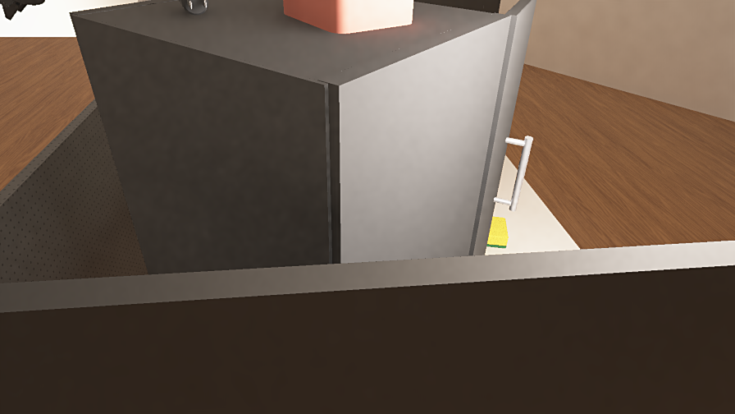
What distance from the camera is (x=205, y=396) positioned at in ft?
0.84

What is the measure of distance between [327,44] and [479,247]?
0.43 meters

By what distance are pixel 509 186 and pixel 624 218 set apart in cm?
154.0

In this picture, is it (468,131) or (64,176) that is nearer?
(468,131)

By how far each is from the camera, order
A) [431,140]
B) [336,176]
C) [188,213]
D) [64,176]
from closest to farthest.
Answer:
1. [336,176]
2. [431,140]
3. [188,213]
4. [64,176]

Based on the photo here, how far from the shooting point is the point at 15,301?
21.6 cm

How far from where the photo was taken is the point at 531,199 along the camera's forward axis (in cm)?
109.7

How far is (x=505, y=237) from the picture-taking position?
36.38 inches

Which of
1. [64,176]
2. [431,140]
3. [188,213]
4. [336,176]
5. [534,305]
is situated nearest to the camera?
[534,305]

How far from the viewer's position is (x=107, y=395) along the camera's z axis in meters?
0.25

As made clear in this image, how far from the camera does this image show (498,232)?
0.94 m

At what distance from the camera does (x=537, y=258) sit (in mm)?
250

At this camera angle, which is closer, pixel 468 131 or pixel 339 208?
pixel 339 208

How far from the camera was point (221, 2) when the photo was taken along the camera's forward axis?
1.660 feet

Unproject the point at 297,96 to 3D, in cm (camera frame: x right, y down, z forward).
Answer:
(-4.6, -7.2, 30.8)

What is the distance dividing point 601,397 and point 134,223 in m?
0.51

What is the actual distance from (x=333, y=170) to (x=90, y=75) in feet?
1.00

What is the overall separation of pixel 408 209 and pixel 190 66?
216 mm

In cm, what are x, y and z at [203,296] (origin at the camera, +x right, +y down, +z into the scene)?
(-7.7, 4.2, 22.1)

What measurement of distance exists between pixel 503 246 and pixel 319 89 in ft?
2.37

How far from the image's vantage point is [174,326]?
22.6 cm

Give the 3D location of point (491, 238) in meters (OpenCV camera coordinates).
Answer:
(0.245, 0.062, 0.929)
